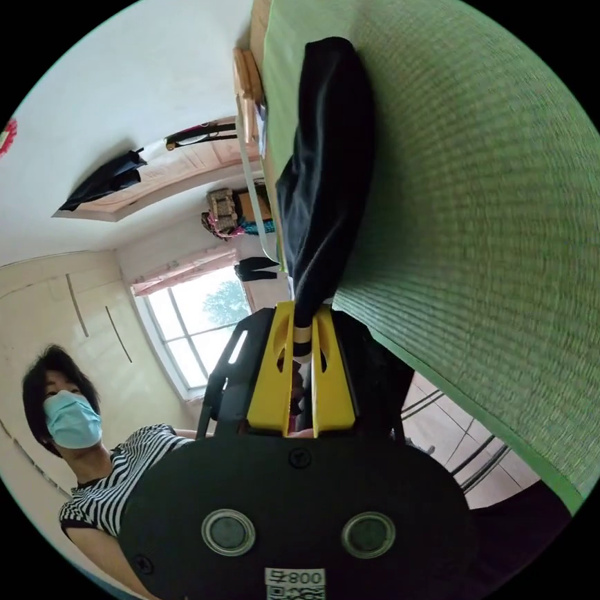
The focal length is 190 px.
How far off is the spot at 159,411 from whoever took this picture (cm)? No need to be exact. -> 241 centimetres
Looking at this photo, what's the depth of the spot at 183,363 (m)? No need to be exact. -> 3.24 metres
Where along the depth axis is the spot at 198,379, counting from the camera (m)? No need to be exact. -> 3.40 metres
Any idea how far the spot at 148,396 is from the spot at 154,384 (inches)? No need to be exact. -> 11 inches
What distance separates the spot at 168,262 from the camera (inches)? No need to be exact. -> 97 inches
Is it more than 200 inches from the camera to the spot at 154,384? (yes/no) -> no
